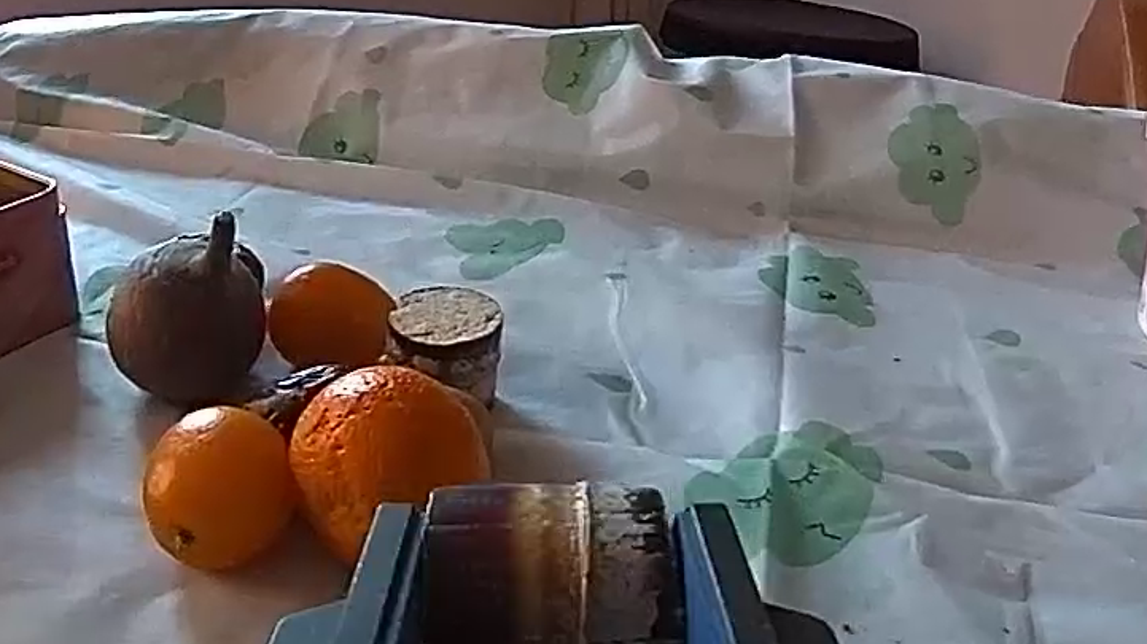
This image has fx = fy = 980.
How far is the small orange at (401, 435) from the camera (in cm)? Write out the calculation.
Physical size ≈ 4.1 cm
Endpoints: (300, 499), (462, 398)
Apparent size = sqrt((462 - 300)^2 + (499 - 398)^2) = 191 px
Depth = focal length * physical size / apparent size = 980 * 4.1 / 191 = 21.0 cm
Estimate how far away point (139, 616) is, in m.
0.191
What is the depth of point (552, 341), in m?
0.316
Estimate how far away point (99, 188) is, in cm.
41.0
